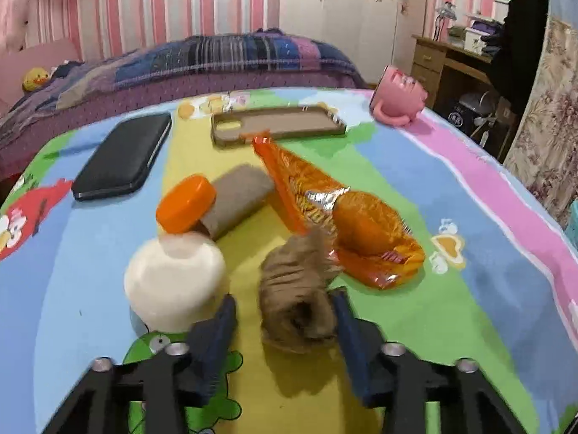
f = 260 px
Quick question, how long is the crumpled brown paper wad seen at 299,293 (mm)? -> 49 mm
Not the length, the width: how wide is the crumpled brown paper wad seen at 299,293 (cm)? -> 2.8 cm
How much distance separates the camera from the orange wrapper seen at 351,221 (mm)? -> 142 mm
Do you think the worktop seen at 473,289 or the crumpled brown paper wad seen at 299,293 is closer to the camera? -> the crumpled brown paper wad
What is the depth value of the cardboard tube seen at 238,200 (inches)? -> 6.0 in
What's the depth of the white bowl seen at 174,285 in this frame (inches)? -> 4.7 in
